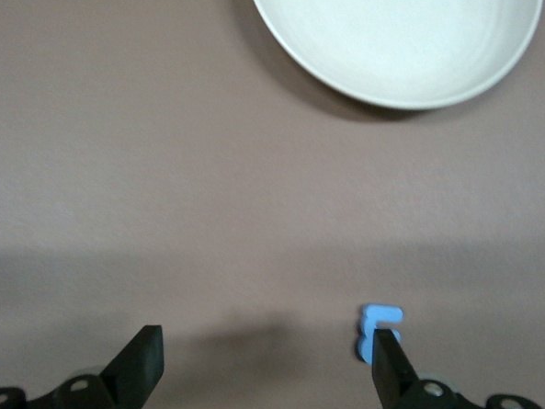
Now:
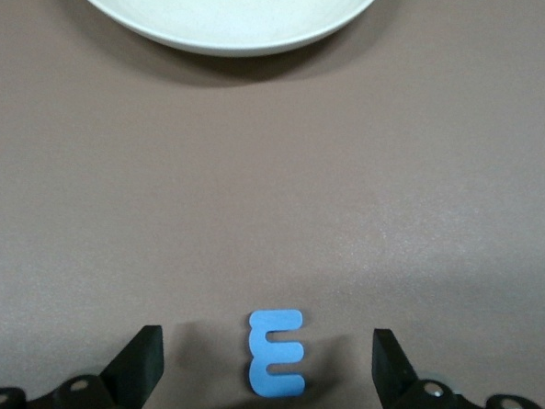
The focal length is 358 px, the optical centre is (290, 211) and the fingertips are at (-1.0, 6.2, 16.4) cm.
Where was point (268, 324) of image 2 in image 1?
[378, 316]
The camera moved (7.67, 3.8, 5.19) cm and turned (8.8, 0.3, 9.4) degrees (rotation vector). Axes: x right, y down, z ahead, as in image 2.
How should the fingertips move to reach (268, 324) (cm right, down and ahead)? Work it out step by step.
In image 1: (378, 316)
Lens distortion: small
Corrected for the turn = (378, 316) rotated by (-8.8, -0.3, -9.4) degrees = (402, 362)
Shift in x = 402 - 268 = 134 px
Pixels from centre = 402 - 290 = 112 px
Depth = (focal length · move right - pixels from centre · move ahead) / shift = (358 · 7.67 - 112 · 5.19) / 134 = (2745.86 - 581.28) / 134 = 2164.58 / 134 = 16.2 cm
Right of the camera = (x - centre x) · depth / focal length = (268 - 290) · 16.2 / 358 = -1.0 cm
Down from the camera = (y - centre y) · depth / focal length = (324 - 211) · 16.2 / 358 = 5.1 cm
From the fingertips = (right, down, depth) - fingertips = (-1.0, 5.1, 16.2) - (-1.0, 6.2, 16.4) = (0.0, -1.1, -0.2) cm
Between the fingers? maybe
